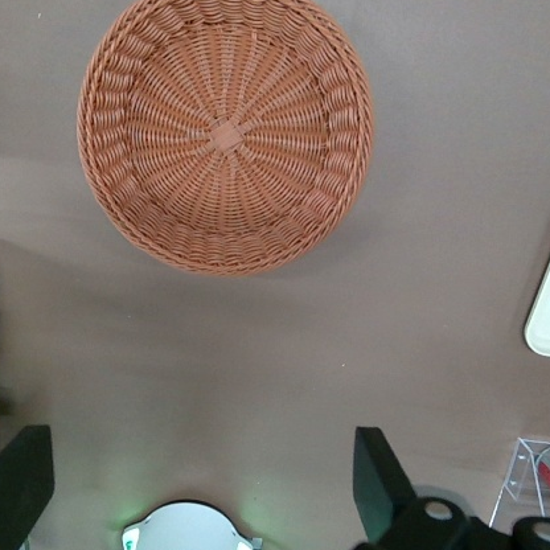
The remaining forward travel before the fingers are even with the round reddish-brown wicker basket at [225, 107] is 412 mm.
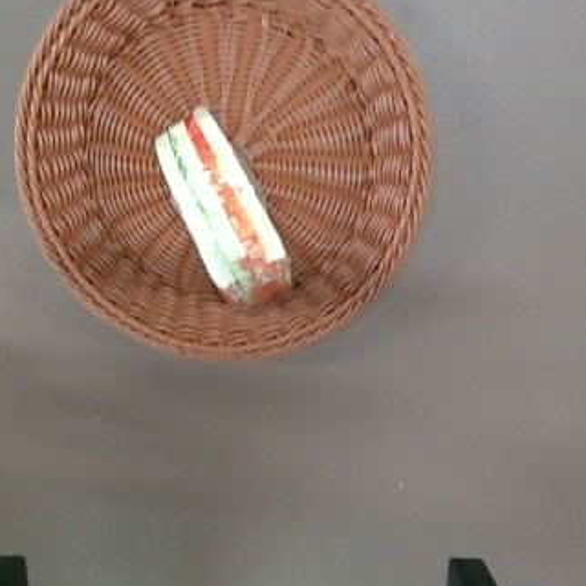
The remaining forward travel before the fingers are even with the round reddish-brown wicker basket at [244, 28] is 393 mm.
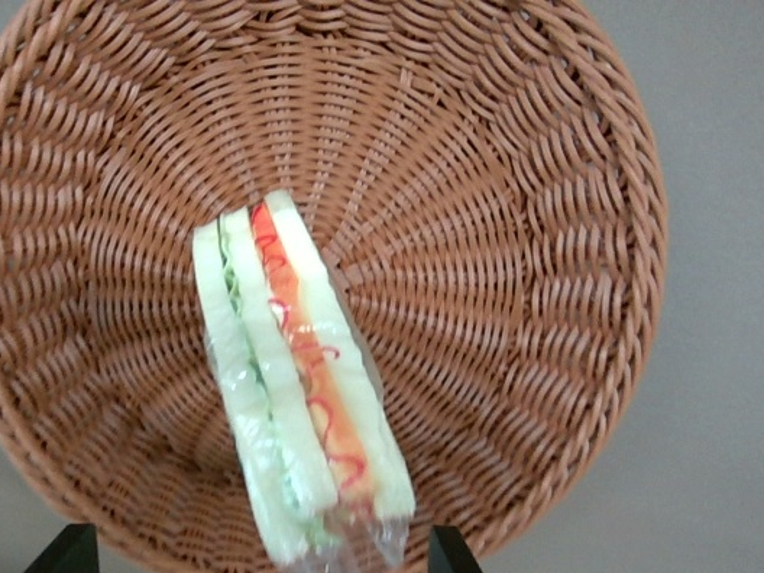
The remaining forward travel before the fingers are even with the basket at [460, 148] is 116 mm.
